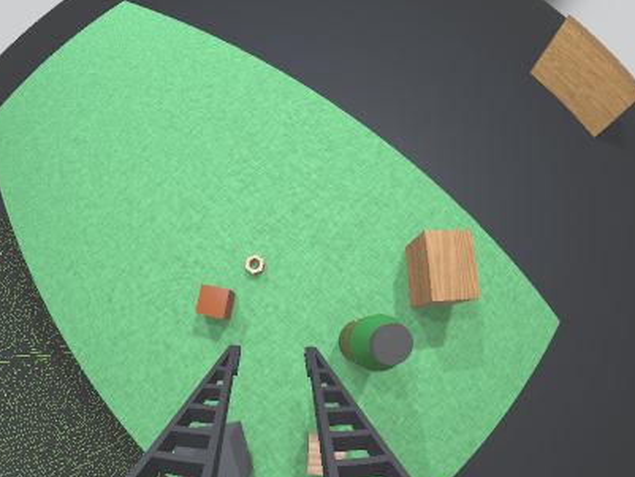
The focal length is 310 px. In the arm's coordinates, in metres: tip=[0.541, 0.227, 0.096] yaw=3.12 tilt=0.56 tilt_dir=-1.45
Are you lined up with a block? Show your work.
Block: pixel (216, 301)
Spot straight below the gripper: (285, 343)
Gap right in the picture ≈ -0.070 m
Gap up in the picture ≈ 0.042 m
Picture right, in the arm's axes = (cos(yaw), sin(yaw)) = (cos(3.12), sin(3.12)) = (-1.000, 0.022)
Picture up, in the arm's axes = (-sin(yaw), cos(yaw)) = (-0.022, -1.000)
Move = gap right * picture right + gap up * picture up = -0.070 * (-1.000, 0.022) + 0.042 * (-0.022, -1.000) = (0.069, -0.044) m
Goal = tip + move = (0.541, 0.227) + (0.069, -0.044) = (0.610, 0.183) m
Distance to move = sqrt(0.069^2 + (-0.044)^2) = 0.082 m
Lined up (within 0.02 m)? 0.082 >= 0.02, so no
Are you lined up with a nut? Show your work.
Nut: pixel (255, 259)
Spot straight below the gripper: (285, 343)
Gap right in the picture ≈ -0.034 m
Gap up in the picture ≈ 0.092 m
Picture right, in the arm's axes = (cos(yaw), sin(yaw)) = (cos(3.12), sin(3.12)) = (-1.000, 0.022)
Picture up, in the arm's axes = (-sin(yaw), cos(yaw)) = (-0.022, -1.000)
Move = gap right * picture right + gap up * picture up = -0.034 * (-1.000, 0.022) + 0.092 * (-0.022, -1.000) = (0.032, -0.093) m
Goal = tip + move = (0.541, 0.227) + (0.032, -0.093) = (0.573, 0.134) m
Distance to move = sqrt(0.032^2 + (-0.093)^2) = 0.098 m
Lined up (within 0.02 m)? 0.098 >= 0.02, so no
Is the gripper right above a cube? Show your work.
Cube: pixel (231, 460)
Spot straight below the gripper: (285, 343)
Gap right in the picture ≈ -0.046 m
Gap up in the picture ≈ -0.115 m
Picture right, in the arm's axes = (cos(yaw), sin(yaw)) = (cos(3.12), sin(3.12)) = (-1.000, 0.022)
Picture up, in the arm's axes = (-sin(yaw), cos(yaw)) = (-0.022, -1.000)
Move = gap right * picture right + gap up * picture up = -0.046 * (-1.000, 0.022) + (-0.115) * (-0.022, -1.000) = (0.049, 0.114) m
Goal = tip + move = (0.541, 0.227) + (0.049, 0.114) = (0.590, 0.341) m
Distance to move = sqrt(0.049^2 + 0.114^2) = 0.124 m
Lined up (within 0.02 m)? 0.124 >= 0.02, so no
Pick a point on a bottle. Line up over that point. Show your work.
Bottle: pixel (382, 343)
Spot straight below the gripper: (285, 343)
Gap right in the picture ≈ 0.074 m
Gap up in the picture ≈ 0.003 m
Picture right, in the arm's axes = (cos(yaw), sin(yaw)) = (cos(3.12), sin(3.12)) = (-1.000, 0.022)
Picture up, in the arm's axes = (-sin(yaw), cos(yaw)) = (-0.022, -1.000)
Move = gap right * picture right + gap up * picture up = 0.074 * (-1.000, 0.022) + 0.003 * (-0.022, -1.000) = (-0.074, -0.001) m
Goal = tip + move = (0.541, 0.227) + (-0.074, -0.001) = (0.467, 0.226) m
Distance to move = sqrt((-0.074)^2 + (-0.001)^2) = 0.074 m
Lined up to begin with (within 0.02 m)? 0.074 >= 0.02, so no
